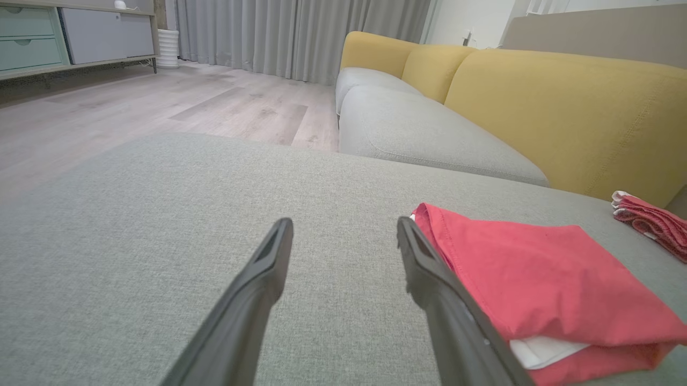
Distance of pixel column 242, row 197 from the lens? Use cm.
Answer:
29.5 cm
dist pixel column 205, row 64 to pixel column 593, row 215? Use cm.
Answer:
416.4 cm
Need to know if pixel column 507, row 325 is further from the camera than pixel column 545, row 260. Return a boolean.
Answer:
false
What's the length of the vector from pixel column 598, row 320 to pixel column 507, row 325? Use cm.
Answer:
9.0 cm
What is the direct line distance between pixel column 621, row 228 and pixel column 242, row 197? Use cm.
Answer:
59.0 cm
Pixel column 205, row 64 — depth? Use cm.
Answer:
339.3 cm
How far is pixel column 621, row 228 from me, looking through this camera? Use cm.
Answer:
41.2 cm
